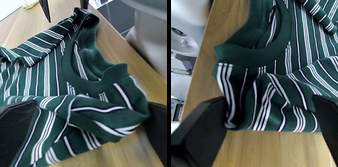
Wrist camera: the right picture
Tell me the distance from the viewpoint to the spot at pixel (252, 126).
A. 6 in
B. 10 in
C. 4 in
D. 2 in
Answer:
C
Give the depth of the small black controller @ (171, 110) relative to the camera.
A. 76 in
B. 28 in
C. 46 in
Answer:
B
Which is closer to the camera if you compare the spot at pixel (255, 48) and the spot at pixel (268, 145)?
A. the spot at pixel (255, 48)
B. the spot at pixel (268, 145)
Answer:
B
What depth does the camera see the spot at pixel (326, 103) at (inches)? No need to be exact.
Answer:
3 in
which one is more distant the spot at pixel (198, 60) or the spot at pixel (292, 24)
A. the spot at pixel (198, 60)
B. the spot at pixel (292, 24)
Answer:
B
Camera distance of the spot at pixel (323, 82)?
A. 57 in
B. 6 in
C. 27 in
D. 13 in
Answer:
B
